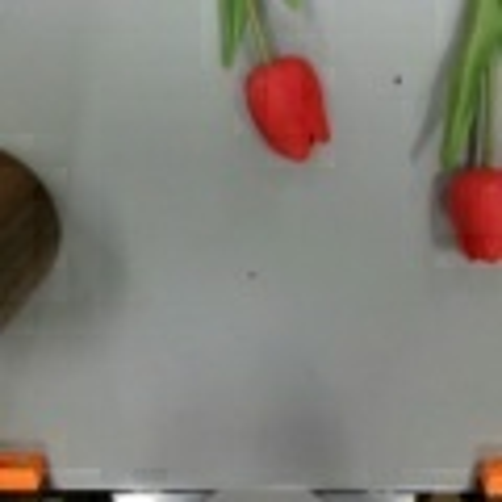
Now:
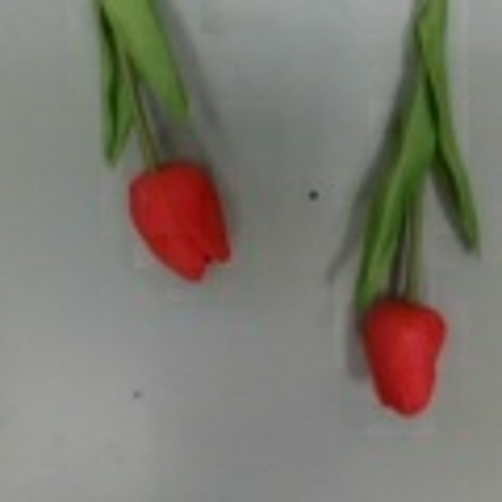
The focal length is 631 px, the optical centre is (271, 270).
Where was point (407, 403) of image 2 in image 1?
[492, 254]
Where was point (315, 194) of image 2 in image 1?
[399, 80]
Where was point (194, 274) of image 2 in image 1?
[300, 154]
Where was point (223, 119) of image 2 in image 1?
[319, 18]
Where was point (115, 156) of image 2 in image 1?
[231, 57]
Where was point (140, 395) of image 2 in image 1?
[253, 276]
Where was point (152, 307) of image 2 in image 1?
[262, 195]
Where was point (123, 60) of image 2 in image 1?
out of view
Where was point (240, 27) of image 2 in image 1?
out of view
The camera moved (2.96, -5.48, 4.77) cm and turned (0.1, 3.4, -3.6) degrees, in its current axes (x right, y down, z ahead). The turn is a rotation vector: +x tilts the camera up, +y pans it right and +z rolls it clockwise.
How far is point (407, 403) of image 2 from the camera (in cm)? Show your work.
Same point in image 1: (492, 254)
Lens distortion: small
With the camera's turn undone = (492, 254) rotated by (-0.1, -3.4, 3.6) degrees = (451, 268)
Shift in y = 268 - 403 = -135 px
Pixels from centre = 268 - 270 = -2 px
Depth = (focal length * move down - pixels from centre * move ahead) / shift = (631 * (-5.48) - (-2) * 4.77) / (-135) = (-3457.88 - (-9.54)) / (-135) = -3448.34 / (-135) = 25.5 cm
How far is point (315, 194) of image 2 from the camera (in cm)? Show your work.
Same point in image 1: (399, 80)
Lens distortion: small
With the camera's turn undone = (399, 80) rotated by (-0.1, -3.4, 3.6) degrees = (372, 90)
Shift in y = 90 - 194 = -104 px
Pixels from centre = 90 - 270 = -180 px
Depth = (focal length * move down - pixels from centre * move ahead) / shift = (631 * (-5.48) - (-180) * 4.77) / (-104) = (-3457.88 - (-858.6)) / (-104) = -2599.28 / (-104) = 25.0 cm
